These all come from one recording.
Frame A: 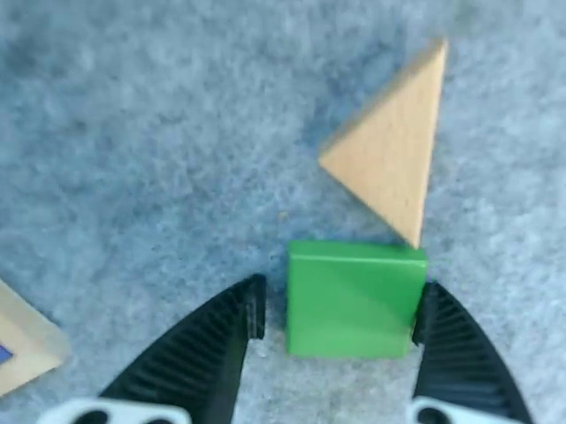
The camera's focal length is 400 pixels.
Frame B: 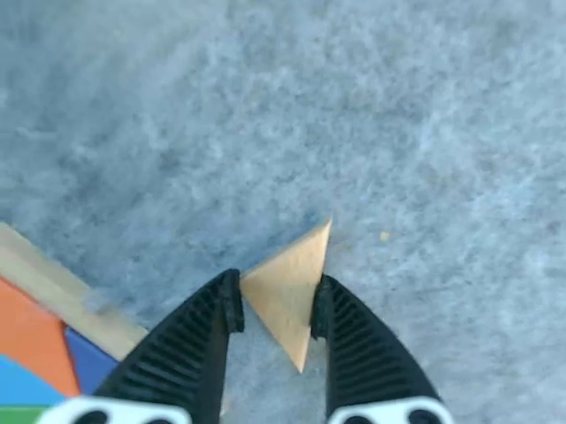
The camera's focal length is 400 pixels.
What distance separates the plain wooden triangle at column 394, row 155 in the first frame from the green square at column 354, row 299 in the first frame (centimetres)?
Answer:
4.2 cm
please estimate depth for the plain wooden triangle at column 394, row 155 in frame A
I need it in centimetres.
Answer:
7.9 cm
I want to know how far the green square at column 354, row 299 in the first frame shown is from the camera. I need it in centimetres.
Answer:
10.4 cm
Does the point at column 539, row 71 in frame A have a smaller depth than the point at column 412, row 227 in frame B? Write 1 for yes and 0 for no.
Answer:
1
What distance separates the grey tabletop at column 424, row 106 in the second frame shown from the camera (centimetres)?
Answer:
10.6 cm
